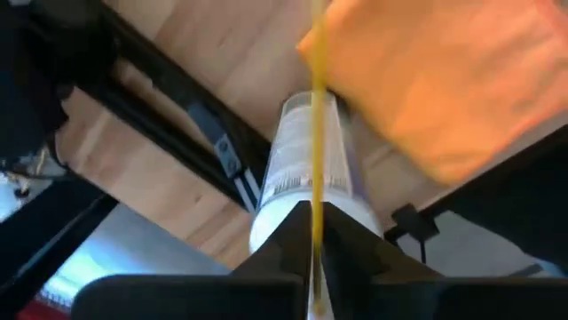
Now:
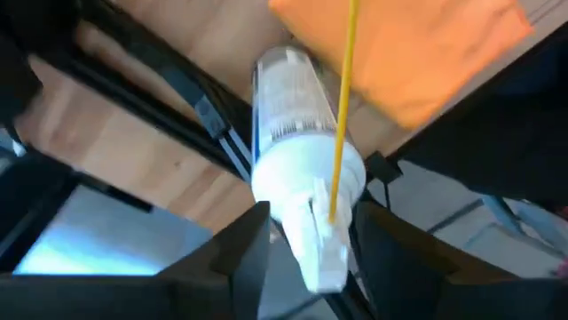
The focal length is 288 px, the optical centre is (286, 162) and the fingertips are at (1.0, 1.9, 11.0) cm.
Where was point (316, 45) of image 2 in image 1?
[346, 90]
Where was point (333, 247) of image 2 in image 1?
out of view
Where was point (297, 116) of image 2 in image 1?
[306, 168]
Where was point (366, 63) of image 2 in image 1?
[400, 111]
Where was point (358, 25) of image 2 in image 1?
[393, 70]
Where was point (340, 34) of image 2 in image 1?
[373, 79]
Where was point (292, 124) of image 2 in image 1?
[297, 179]
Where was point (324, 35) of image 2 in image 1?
[355, 79]
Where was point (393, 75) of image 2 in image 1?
[430, 124]
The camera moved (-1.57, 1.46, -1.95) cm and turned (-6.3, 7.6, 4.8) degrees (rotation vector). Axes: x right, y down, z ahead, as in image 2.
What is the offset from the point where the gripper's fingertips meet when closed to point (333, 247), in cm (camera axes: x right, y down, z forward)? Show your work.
Same point in image 1: out of view, so can't triangulate
Depth ≈ 13.0 cm
Right of the camera = (x − centre x) × depth / focal length = (333 − 286) × 13.0 / 288 = 2.1 cm
Down from the camera = (y − centre y) × depth / focal length = (247 − 162) × 13.0 / 288 = 3.8 cm
From the fingertips = (right, down, depth) − fingertips = (2.1, 3.8, 13.0) − (1.0, 1.9, 11.0) = (1.1, 1.9, 2.0) cm
Would the fingertips close on that exact spot? no
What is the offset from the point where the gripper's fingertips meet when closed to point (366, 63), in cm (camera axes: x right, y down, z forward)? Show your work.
Same point in image 1: (400, 111)
Lens distortion: small
Without the rotation = (400, 111) rotated by (6.3, -7.6, -4.8) degrees = (354, 73)
Disparity in x = 354 − 366 = -12 px
Pixels from centre = 354 − 286 = 68 px
Depth = (focal length × move right − pixels from centre × move ahead) / disparity = (288 × (-1.57) − 68 × (-1.95)) / (-12) = (-452.16 − (-132.6)) / (-12) = -319.56 / (-12) = 26.6 cm
Right of the camera = (x − centre x) × depth / focal length = (366 − 286) × 26.6 / 288 = 7.4 cm
Down from the camera = (y − centre y) × depth / focal length = (63 − 162) × 26.6 / 288 = -9.1 cm
From the fingertips = (right, down, depth) − fingertips = (7.4, -9.1, 26.6) − (1.0, 1.9, 11.0) = (6.4, -11.0, 15.6) cm
Would the fingertips close on that exact spot? no
